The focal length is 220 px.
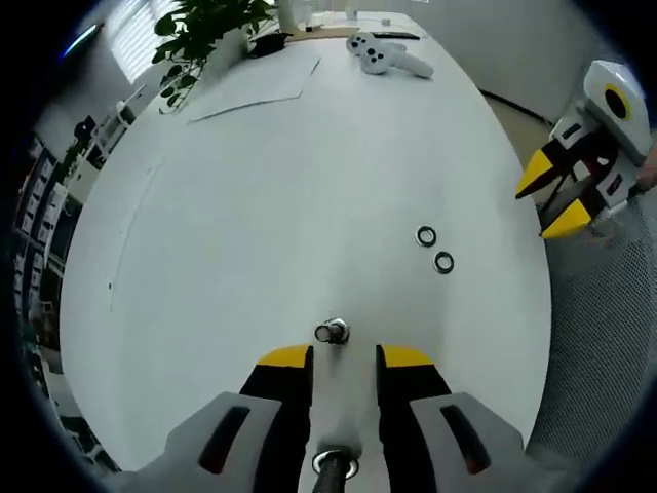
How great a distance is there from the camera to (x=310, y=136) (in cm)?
24.1

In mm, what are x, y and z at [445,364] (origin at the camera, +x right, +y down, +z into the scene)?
(85, 93, 143)

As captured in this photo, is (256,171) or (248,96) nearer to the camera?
(256,171)

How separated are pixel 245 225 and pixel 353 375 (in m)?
0.171

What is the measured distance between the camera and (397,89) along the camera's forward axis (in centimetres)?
27.1

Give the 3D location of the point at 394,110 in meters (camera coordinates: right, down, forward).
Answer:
(0.076, -0.193, 0.249)

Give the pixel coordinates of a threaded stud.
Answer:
[332,332]

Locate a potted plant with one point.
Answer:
(200, 36)

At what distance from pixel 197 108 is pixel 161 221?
0.309 meters

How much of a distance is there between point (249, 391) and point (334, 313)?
110 mm

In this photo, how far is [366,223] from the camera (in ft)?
0.631

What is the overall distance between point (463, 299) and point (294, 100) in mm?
353

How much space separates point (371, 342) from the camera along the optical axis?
0.516 ft

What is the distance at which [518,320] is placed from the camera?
0.145 metres

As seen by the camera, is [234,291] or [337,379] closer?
[337,379]

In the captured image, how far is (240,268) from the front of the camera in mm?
188

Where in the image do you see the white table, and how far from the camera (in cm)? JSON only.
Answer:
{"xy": [257, 206], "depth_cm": 21.1}

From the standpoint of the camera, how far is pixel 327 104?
0.265 metres

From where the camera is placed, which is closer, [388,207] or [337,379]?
[337,379]

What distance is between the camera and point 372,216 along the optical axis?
0.194 metres
